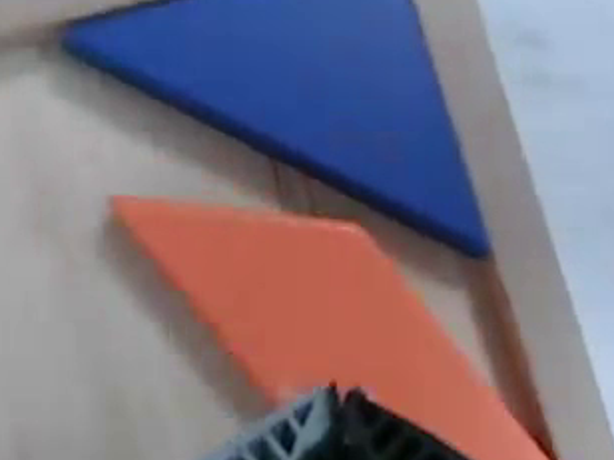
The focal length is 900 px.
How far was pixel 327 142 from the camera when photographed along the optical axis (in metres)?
0.127

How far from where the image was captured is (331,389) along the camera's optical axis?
0.409 ft

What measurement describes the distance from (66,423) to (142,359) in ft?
0.043

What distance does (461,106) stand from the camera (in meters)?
0.129

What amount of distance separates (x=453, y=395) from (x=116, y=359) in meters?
0.048

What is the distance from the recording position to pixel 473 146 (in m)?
0.129

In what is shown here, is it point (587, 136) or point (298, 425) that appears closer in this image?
point (298, 425)

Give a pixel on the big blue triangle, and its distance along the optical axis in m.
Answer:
[304, 70], 0.127 m

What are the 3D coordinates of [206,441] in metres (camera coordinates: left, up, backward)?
(0.014, -0.030, -0.128)

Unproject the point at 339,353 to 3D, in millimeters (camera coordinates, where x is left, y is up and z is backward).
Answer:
(-5, -17, -126)

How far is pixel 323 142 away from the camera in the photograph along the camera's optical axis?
0.415 feet

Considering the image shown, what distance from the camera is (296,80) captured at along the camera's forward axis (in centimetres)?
12.7

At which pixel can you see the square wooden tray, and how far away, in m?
(543, 319), 0.128 m

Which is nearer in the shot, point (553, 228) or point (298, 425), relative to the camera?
point (298, 425)

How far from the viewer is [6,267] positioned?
128mm

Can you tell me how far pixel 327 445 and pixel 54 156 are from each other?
0.180ft

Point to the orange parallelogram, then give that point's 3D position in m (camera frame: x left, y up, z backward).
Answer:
(323, 307), at (-0.002, -0.011, -0.126)

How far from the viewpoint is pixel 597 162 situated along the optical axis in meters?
0.139

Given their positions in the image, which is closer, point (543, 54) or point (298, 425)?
point (298, 425)

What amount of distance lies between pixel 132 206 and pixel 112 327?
0.057 ft
